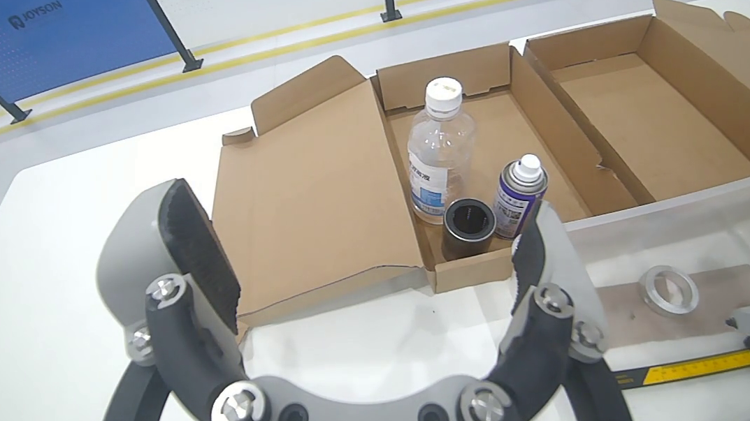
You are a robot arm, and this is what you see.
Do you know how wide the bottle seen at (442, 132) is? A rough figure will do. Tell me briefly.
It measures about 6 cm.

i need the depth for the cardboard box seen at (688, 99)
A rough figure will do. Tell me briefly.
Its depth is about 46 cm.

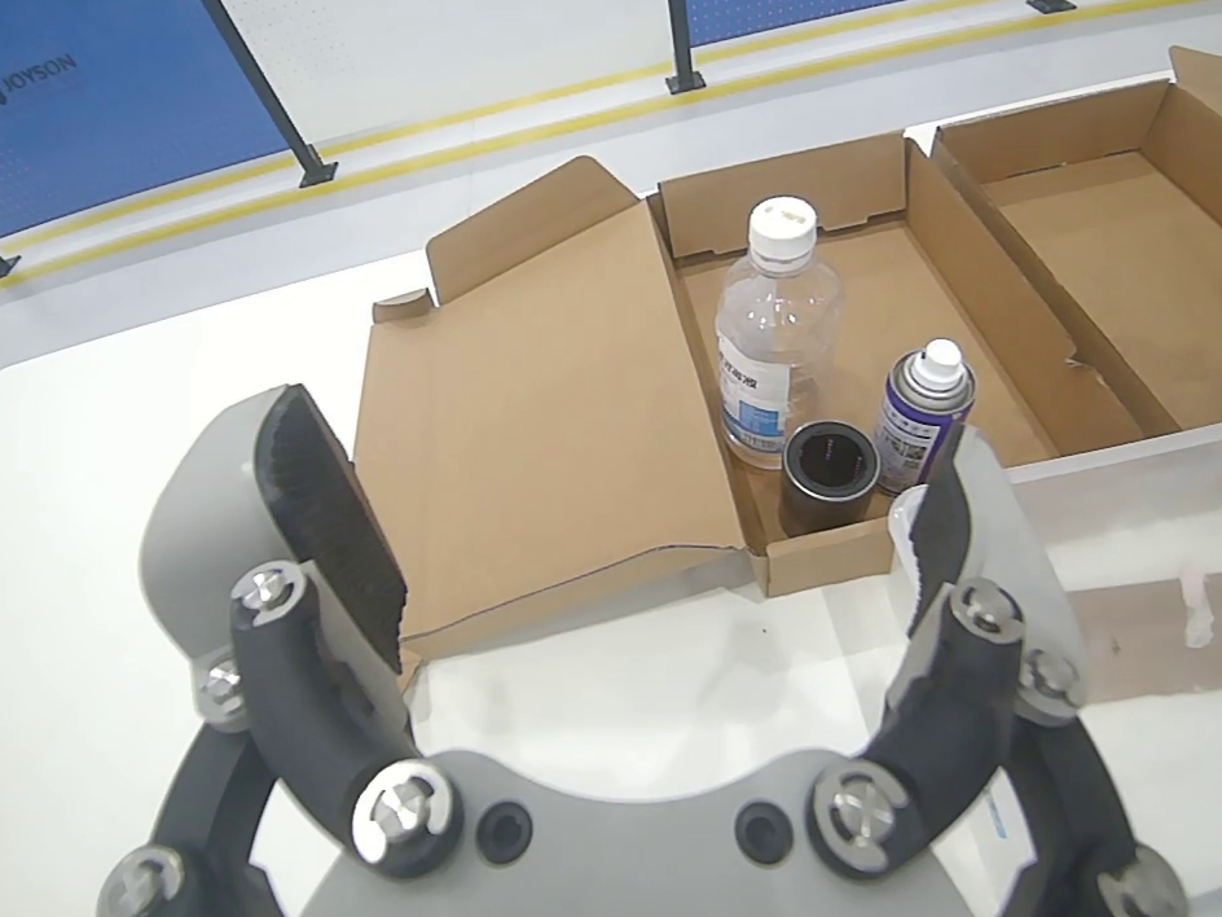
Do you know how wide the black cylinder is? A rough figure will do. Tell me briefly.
It measures about 5 cm.

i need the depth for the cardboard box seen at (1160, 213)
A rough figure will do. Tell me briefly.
Its depth is about 49 cm.

